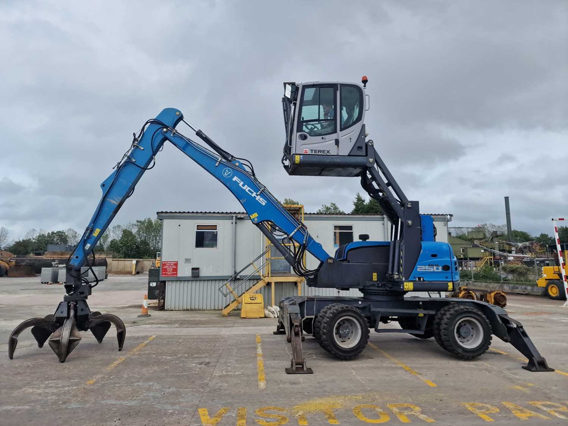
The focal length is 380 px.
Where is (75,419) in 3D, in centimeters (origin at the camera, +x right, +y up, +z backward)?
(-262, -259, -482)

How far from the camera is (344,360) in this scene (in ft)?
25.5

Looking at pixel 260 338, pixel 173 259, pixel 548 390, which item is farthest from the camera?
pixel 173 259

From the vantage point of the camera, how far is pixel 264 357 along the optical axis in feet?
26.4

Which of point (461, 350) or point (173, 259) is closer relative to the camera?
point (461, 350)

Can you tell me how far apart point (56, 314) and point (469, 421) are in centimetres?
791

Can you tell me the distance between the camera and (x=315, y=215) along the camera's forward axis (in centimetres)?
1798

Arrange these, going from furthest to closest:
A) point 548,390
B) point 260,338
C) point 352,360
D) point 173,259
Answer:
point 173,259 > point 260,338 > point 352,360 > point 548,390

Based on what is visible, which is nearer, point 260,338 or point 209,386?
point 209,386

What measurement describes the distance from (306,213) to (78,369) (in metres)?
12.1

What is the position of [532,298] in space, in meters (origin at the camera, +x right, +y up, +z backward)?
(14.17, -4.89, -21.88)

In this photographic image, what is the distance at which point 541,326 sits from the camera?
12383 mm

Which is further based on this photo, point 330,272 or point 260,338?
point 260,338

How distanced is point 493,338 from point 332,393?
694 centimetres

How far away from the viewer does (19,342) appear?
32.6 feet

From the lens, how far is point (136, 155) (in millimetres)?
8945

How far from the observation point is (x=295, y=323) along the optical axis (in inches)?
289

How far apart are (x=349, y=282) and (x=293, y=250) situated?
1681mm

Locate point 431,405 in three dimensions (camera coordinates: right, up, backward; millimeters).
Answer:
(2035, -2665, -5301)

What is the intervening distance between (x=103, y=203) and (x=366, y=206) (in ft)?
150

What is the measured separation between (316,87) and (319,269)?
13.0 feet

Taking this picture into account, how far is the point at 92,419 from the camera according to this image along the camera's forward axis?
4801mm

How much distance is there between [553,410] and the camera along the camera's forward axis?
514cm
